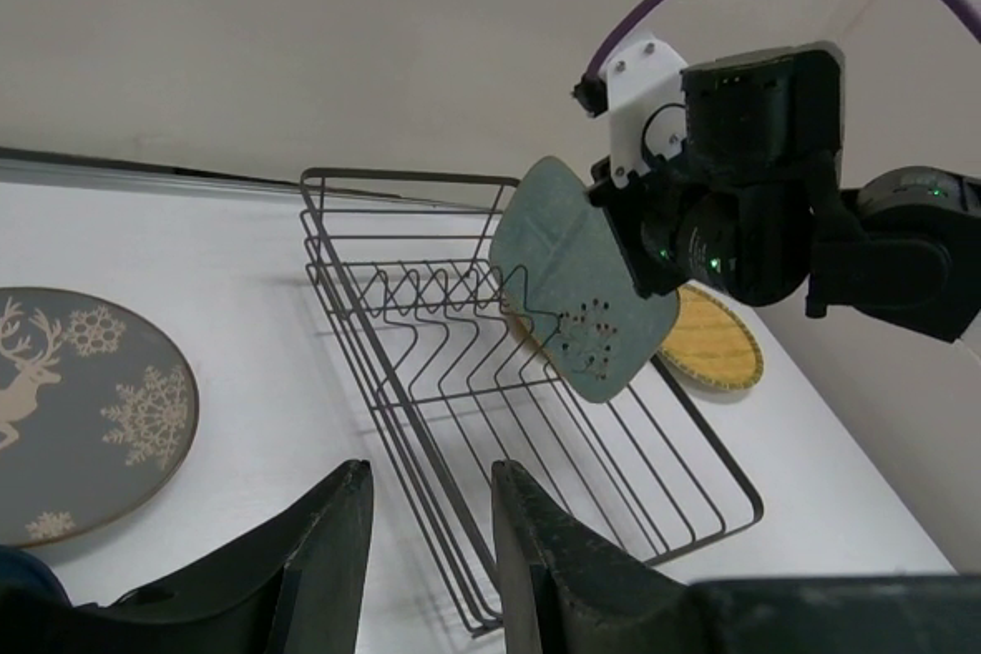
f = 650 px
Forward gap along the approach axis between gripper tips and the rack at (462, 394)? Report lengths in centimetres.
29.9 centimetres
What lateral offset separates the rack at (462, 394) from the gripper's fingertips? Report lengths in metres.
0.014 metres to the right
